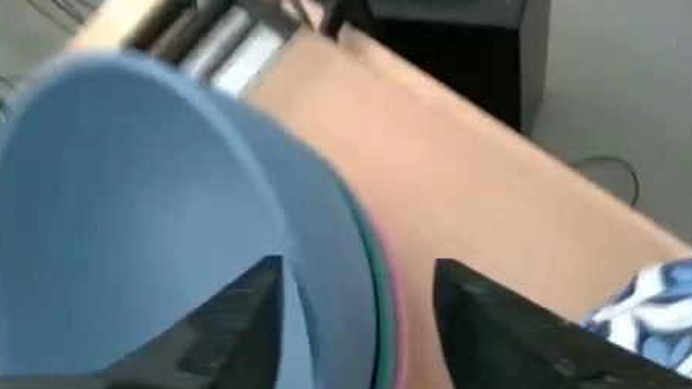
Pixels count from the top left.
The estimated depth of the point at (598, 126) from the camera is 127.8cm.
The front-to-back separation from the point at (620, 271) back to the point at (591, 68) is 110.9cm.
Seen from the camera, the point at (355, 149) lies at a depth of 27.8cm.
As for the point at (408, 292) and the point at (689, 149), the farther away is the point at (689, 149).
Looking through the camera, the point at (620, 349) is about 6.8cm away.
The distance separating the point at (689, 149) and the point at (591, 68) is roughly 30.4cm.
